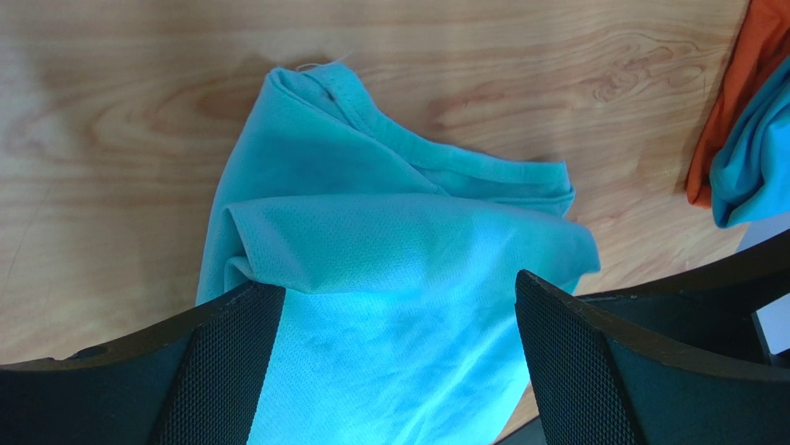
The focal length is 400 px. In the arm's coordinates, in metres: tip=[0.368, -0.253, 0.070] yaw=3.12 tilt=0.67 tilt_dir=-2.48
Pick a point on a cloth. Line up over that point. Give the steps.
Cloth: at (389, 232)
Where the gripper would land: (389, 269)
Gap right in the image ≈ 0.003 m
Gap up in the image ≈ 0.013 m
Image right, in the arm's axes = (cos(yaw), sin(yaw)) = (cos(3.12), sin(3.12)) = (-1.000, 0.022)
Image up, in the arm's axes = (-sin(yaw), cos(yaw)) = (-0.022, -1.000)
Move = gap right × image right + gap up × image up = 0.003 × (-1.000, 0.022) + 0.013 × (-0.022, -1.000) = (-0.003, -0.013) m
Target = tip + move = (0.368, -0.253) + (-0.003, -0.013) = (0.365, -0.266) m
Length of the move = √((-0.003)² + (-0.013)²) = 0.013 m
Lined up to begin with (within 0.02 m)? 0.013 < 0.02, so yes
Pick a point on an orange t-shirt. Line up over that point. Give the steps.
Orange t-shirt: at (732, 102)
Where the gripper would land: (389, 269)
Gap right in the image ≈ 0.355 m
Gap up in the image ≈ 0.028 m
Image right, in the arm's axes = (cos(yaw), sin(yaw)) = (cos(3.12), sin(3.12)) = (-1.000, 0.022)
Image up, in the arm's axes = (-sin(yaw), cos(yaw)) = (-0.022, -1.000)
Move = gap right × image right + gap up × image up = 0.355 × (-1.000, 0.022) + 0.028 × (-0.022, -1.000) = (-0.356, -0.020) m
Target = tip + move = (0.368, -0.253) + (-0.356, -0.020) = (0.012, -0.273) m
Length of the move = √((-0.356)² + (-0.020)²) = 0.357 m
Lined up to begin with (within 0.02 m)? 0.357 ≥ 0.02, so no
